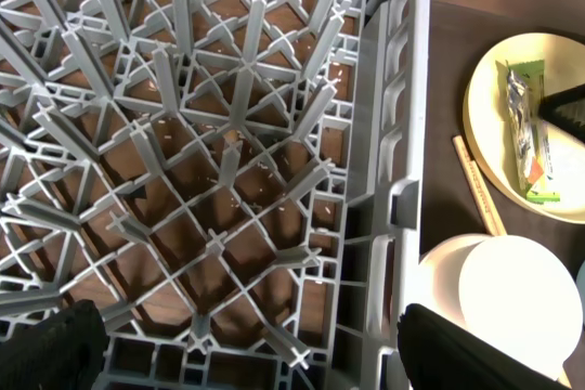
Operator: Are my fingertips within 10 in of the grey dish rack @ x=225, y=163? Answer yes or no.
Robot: yes
